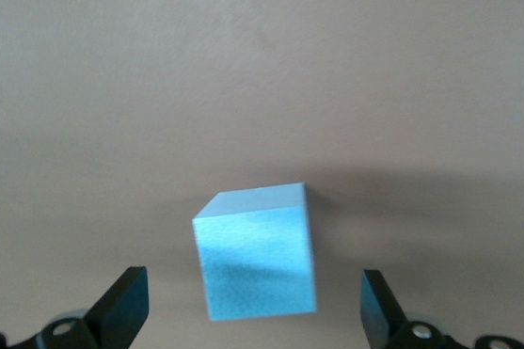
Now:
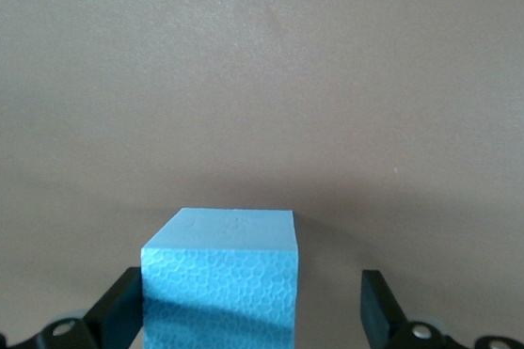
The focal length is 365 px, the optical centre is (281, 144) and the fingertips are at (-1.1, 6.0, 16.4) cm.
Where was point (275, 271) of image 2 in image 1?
[288, 222]
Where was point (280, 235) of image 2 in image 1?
[291, 198]
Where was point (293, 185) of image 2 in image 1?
[305, 166]
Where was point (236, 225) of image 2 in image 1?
[259, 197]
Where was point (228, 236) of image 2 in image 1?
[253, 204]
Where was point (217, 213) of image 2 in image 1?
[245, 191]
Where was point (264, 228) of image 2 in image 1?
[280, 195]
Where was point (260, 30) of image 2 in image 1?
[255, 48]
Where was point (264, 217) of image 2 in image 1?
[280, 189]
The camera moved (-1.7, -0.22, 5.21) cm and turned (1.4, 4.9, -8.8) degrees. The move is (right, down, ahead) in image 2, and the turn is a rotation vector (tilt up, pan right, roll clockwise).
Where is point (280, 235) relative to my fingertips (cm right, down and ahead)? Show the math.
Same point in image 1: (291, 198)
Lens distortion: small
Without the rotation = (291, 198) rotated by (-1.4, -4.9, 8.8) degrees = (251, 206)
Shift in x = 251 - 280 = -29 px
Pixels from centre = 251 - 281 = -30 px
Depth = (focal length * move right - pixels from centre * move ahead) / shift = (365 * (-1.7) - (-30) * 5.21) / (-29) = (-620.5 - (-156.3)) / (-29) = -464.2 / (-29) = 16.0 cm
Right of the camera = (x - centre x) * depth / focal length = (280 - 281) * 16.0 / 365 = 0.0 cm
Down from the camera = (y - centre y) * depth / focal length = (235 - 144) * 16.0 / 365 = 4.0 cm
From the fingertips = (right, down, depth) - fingertips = (0.0, 4.0, 16.0) - (-1.1, 6.0, 16.4) = (1.1, -2.0, -0.4) cm
Is that point where the fingertips would close? no
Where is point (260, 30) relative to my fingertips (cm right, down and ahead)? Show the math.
Same point in image 1: (255, 48)
Lens distortion: small
Without the rotation = (255, 48) rotated by (-1.4, -4.9, 8.8) degrees = (238, 51)
Shift in x = 238 - 260 = -22 px
Pixels from centre = 238 - 281 = -43 px
Depth = (focal length * move right - pixels from centre * move ahead) / shift = (365 * (-1.7) - (-43) * 5.21) / (-22) = (-620.5 - (-224.03)) / (-22) = -396.47 / (-22) = 18.0 cm
Right of the camera = (x - centre x) * depth / focal length = (260 - 281) * 18.0 / 365 = -1.0 cm
Down from the camera = (y - centre y) * depth / focal length = (30 - 144) * 18.0 / 365 = -5.6 cm
From the fingertips = (right, down, depth) - fingertips = (-1.0, -5.6, 18.0) - (-1.1, 6.0, 16.4) = (0.1, -11.6, 1.6) cm
Is that point where the fingertips would close? no
